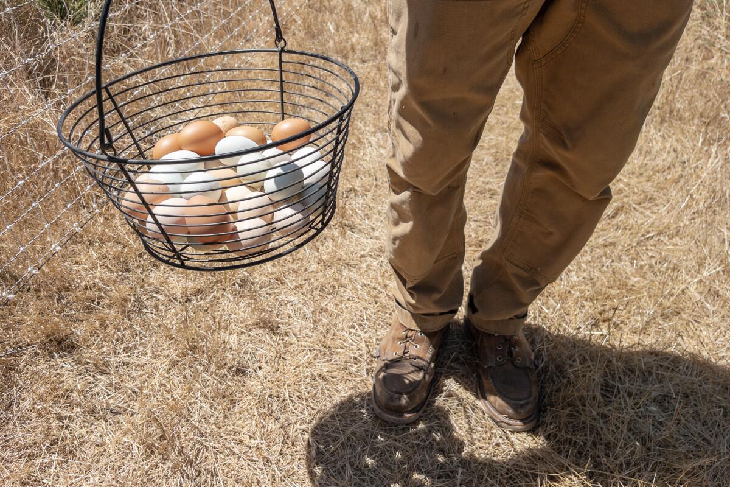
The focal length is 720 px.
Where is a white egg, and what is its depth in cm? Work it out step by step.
Pixel: (233, 147)
Endpoints: (216, 154), (252, 140)
Apparent size = √((252 - 216)² + (154 - 140)²) = 39 px
Real size ≈ 4.7 cm
Distance from the camera = focal length × real size / apparent size = 720 × 4.7 / 39 = 86.8 cm
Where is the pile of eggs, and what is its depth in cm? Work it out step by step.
Pixel: (230, 186)
Endpoints: (119, 201), (328, 173)
Apparent size = √((328 - 119)² + (201 - 173)²) = 211 px
Real size ≈ 24.1 cm
Distance from the camera = focal length × real size / apparent size = 720 × 24.1 / 211 = 82.2 cm
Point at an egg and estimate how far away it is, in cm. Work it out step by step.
Pixel: (137, 204)
Endpoints: (123, 212), (165, 185)
Apparent size = √((165 - 123)² + (212 - 185)²) = 50 px
Real size ≈ 5.8 cm
Distance from the camera = focal length × real size / apparent size = 720 × 5.8 / 50 = 83.5 cm
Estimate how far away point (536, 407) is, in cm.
106.4
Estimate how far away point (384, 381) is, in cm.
107.8
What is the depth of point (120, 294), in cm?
123.3
